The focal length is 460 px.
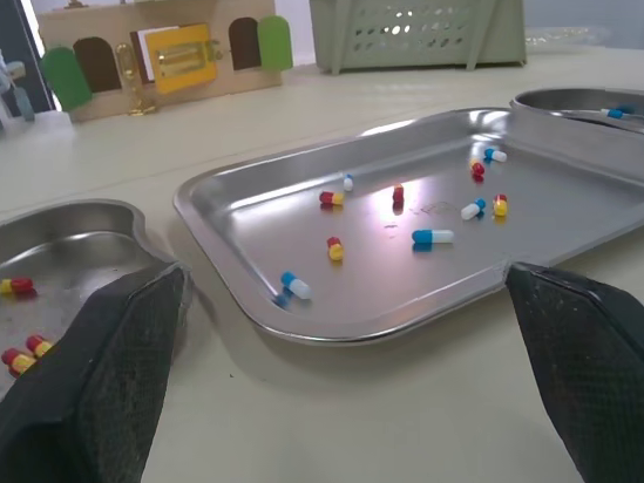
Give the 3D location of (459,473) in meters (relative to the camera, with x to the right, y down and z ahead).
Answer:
(0.042, 0.070, 0.140)

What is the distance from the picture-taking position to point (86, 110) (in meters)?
0.579

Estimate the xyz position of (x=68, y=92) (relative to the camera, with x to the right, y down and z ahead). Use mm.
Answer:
(-310, -183, 549)

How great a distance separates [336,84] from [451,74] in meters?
0.164

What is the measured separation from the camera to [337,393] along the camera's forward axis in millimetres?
168

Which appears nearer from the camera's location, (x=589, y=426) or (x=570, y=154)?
(x=589, y=426)

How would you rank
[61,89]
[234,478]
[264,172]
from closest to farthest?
1. [234,478]
2. [264,172]
3. [61,89]

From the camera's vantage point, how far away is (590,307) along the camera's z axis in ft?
0.245

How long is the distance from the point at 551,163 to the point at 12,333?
364 millimetres

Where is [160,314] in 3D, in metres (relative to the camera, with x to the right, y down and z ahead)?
(-0.030, 0.014, 0.085)

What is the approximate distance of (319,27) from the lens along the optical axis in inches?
27.36

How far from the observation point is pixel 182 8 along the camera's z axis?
57.7 centimetres

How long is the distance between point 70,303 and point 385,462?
7.03 inches

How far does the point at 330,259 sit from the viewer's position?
0.255 m

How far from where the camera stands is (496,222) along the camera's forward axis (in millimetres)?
280

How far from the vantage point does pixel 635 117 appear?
0.413 m

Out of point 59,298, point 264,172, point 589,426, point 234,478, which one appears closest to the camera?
point 589,426

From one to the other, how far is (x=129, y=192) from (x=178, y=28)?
1.052ft

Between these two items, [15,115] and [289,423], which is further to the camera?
[15,115]

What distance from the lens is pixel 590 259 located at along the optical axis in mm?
232

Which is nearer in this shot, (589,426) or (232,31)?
(589,426)

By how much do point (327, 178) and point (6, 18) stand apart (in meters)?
0.702

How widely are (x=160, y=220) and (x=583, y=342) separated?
27.5cm
